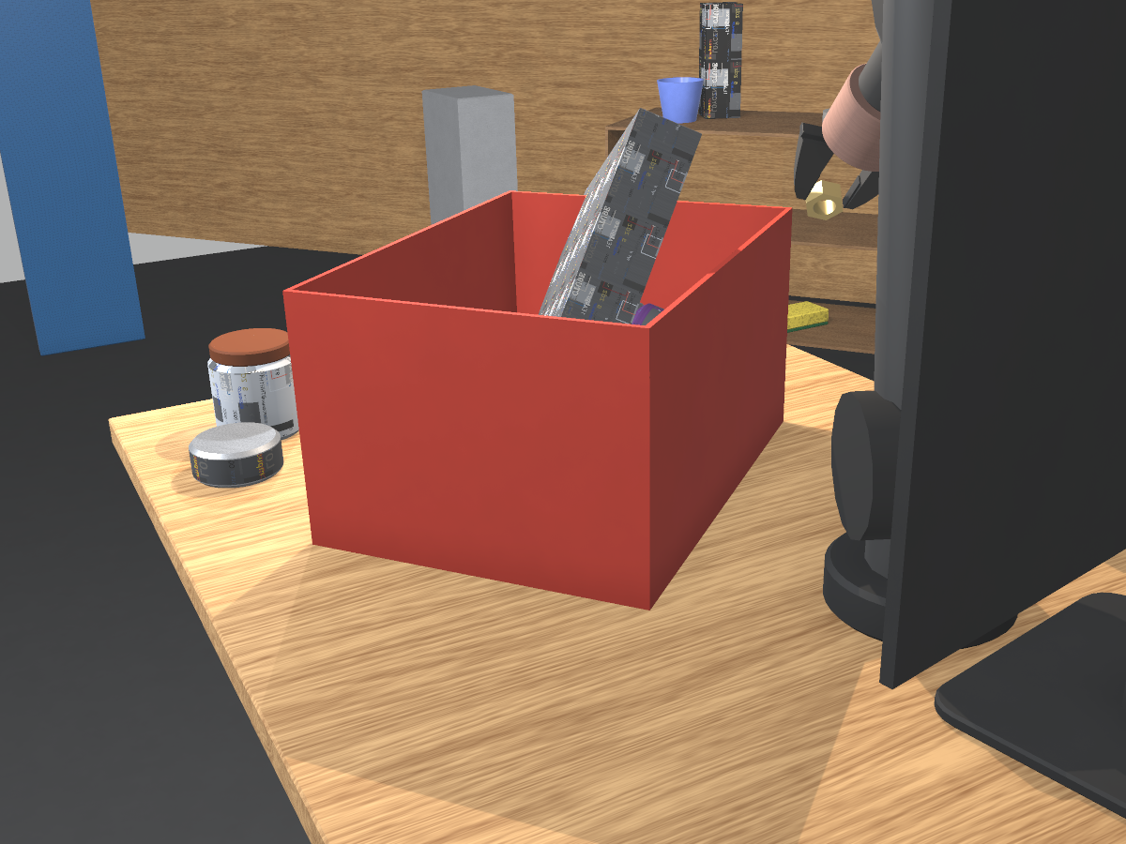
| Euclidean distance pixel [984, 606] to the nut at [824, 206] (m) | 0.597 |
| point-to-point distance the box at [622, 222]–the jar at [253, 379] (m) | 0.420 |
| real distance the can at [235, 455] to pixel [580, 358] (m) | 0.416 |
